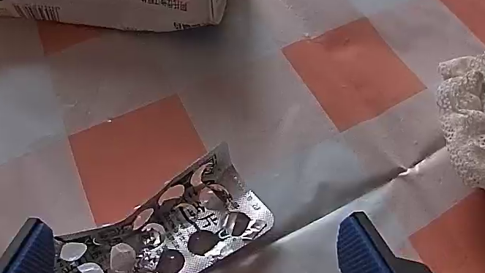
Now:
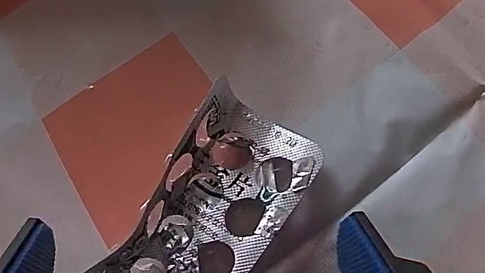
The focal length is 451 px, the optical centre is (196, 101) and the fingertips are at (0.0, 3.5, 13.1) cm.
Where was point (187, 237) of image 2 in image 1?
[159, 241]
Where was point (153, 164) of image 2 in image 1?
[146, 183]
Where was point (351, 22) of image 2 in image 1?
[308, 108]
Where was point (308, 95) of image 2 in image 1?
[263, 156]
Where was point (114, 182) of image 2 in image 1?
[114, 189]
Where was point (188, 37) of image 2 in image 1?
[187, 99]
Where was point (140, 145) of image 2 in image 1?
[139, 168]
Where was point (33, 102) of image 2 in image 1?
[63, 122]
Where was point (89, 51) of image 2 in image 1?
[112, 94]
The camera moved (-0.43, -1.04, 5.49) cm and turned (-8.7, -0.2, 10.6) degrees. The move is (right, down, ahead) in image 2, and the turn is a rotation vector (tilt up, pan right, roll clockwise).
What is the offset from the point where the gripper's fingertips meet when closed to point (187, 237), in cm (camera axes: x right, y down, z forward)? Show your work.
Match in image 1: (159, 241)
Lens distortion: small
Without the rotation = (159, 241) rotated by (8.7, 0.2, -10.6) degrees = (181, 173)
Shift in y = 173 - 237 = -64 px
Pixels from centre = 173 - 101 = 72 px
Depth = (focal length * move down - pixels from centre * move ahead) / shift = (451 * (-1.04) - 72 * 5.49) / (-64) = (-469.04 - 395.28) / (-64) = -864.32 / (-64) = 13.5 cm
Right of the camera = (x - centre x) * depth / focal length = (187 - 196) * 13.5 / 451 = -0.3 cm
Down from the camera = (y - centre y) * depth / focal length = (237 - 101) * 13.5 / 451 = 4.1 cm
Offset = (right, down, depth) - fingertips = (-0.3, 4.1, 13.5) - (0.0, 3.5, 13.1) = (-0.3, 0.6, 0.4) cm
Would closing now pinch that exact spot? yes
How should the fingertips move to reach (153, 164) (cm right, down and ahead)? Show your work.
Match in image 1: (146, 183)
Lens distortion: small
Without the rotation = (146, 183) rotated by (8.7, 0.2, -10.6) degrees = (158, 121)
Shift in y = 121 - 164 = -43 px
Pixels from centre = 121 - 101 = 20 px
Depth = (focal length * move down - pixels from centre * move ahead) / shift = (451 * (-1.04) - 20 * 5.49) / (-43) = (-469.04 - 109.8) / (-43) = -578.84 / (-43) = 13.5 cm
Right of the camera = (x - centre x) * depth / focal length = (153 - 196) * 13.5 / 451 = -1.3 cm
Down from the camera = (y - centre y) * depth / focal length = (164 - 101) * 13.5 / 451 = 1.9 cm
Offset = (right, down, depth) - fingertips = (-1.3, 1.9, 13.5) - (0.0, 3.5, 13.1) = (-1.3, -1.6, 0.4) cm
Would closing now pinch that exact spot? maybe
